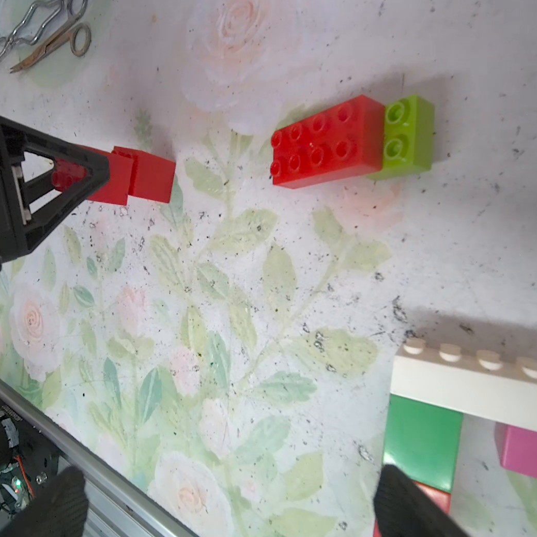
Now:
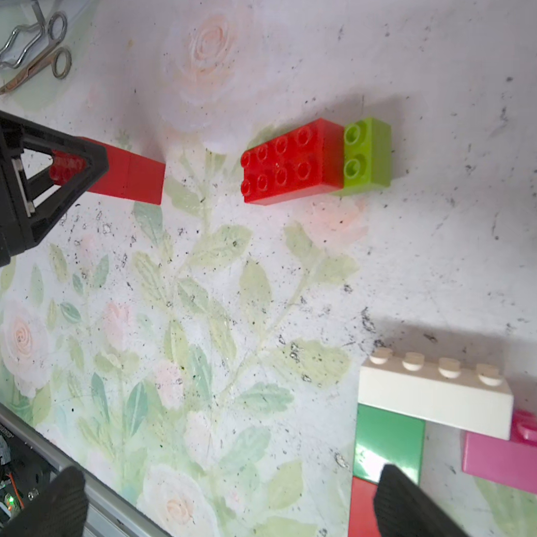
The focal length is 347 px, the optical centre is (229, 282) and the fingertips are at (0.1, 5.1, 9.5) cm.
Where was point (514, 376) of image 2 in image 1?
out of view
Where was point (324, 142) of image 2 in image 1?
[365, 120]
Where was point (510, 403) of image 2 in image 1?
out of view
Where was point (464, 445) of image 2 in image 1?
[503, 440]
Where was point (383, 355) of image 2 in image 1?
[418, 345]
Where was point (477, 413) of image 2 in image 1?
[520, 406]
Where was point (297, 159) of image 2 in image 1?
[336, 138]
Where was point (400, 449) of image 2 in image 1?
[435, 442]
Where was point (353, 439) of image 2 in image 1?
[382, 430]
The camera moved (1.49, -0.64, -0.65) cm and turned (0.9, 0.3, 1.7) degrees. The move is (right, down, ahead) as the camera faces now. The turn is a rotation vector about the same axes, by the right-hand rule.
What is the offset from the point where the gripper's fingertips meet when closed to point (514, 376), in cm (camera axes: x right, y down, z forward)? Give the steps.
Match in image 1: out of view, so can't triangulate
Estimated depth: about 17.3 cm
Right of the camera: about 14.2 cm
Down from the camera: about 4.3 cm
Offset = (right, down, depth) - fingertips = (14.2, 4.3, 17.3) - (0.1, 5.1, 9.5) = (14.1, -0.8, 7.8) cm
Would closing now pinch that exact spot? no
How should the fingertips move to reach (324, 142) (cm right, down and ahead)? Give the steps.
Match in image 1: (365, 120)
Lens distortion: small
With the camera's turn undone = (365, 120) rotated by (-0.9, -0.3, -1.7) degrees = (357, 123)
Shift in x = 357 - 324 = 33 px
Pixels from centre = 357 - 229 = 128 px
Depth = (focal length * move right - pixels from centre * move ahead) / shift = (347 * 1.49 - 128 * (-0.65)) / 33 = (517.03 - (-83.2)) / 33 = 600.23 / 33 = 18.2 cm
Right of the camera: about 5.0 cm
Down from the camera: about -6.8 cm
Offset = (right, down, depth) - fingertips = (5.0, -6.8, 18.2) - (0.1, 5.1, 9.5) = (4.9, -11.9, 8.7) cm
Would closing now pinch that exact spot? no
